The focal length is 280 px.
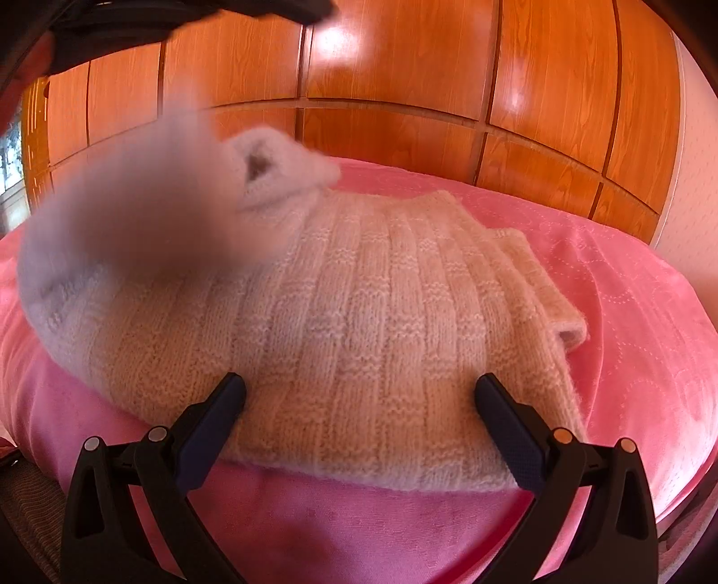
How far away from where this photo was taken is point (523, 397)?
103 millimetres

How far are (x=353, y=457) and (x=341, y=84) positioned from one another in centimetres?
64.2

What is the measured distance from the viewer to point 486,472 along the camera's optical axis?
0.283 feet

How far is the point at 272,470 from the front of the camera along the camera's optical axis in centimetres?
9.5

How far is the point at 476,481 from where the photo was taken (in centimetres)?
8.6

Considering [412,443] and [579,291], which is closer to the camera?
[412,443]

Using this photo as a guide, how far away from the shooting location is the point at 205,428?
7.4 cm

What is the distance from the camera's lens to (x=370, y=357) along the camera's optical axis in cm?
11.6

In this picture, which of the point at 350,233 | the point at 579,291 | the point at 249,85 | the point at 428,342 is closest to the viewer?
the point at 428,342

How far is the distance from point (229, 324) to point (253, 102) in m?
0.629

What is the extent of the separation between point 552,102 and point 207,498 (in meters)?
0.826

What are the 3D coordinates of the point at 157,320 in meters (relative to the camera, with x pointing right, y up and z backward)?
(-0.107, -0.013, -0.120)

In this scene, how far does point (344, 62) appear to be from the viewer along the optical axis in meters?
0.437

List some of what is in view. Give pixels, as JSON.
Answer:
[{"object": "pink bed", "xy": [628, 292]}]

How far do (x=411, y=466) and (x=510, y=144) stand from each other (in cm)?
67.4

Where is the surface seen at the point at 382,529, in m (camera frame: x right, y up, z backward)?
(0.010, -0.090, -0.079)

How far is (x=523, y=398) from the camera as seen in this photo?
4.05 inches
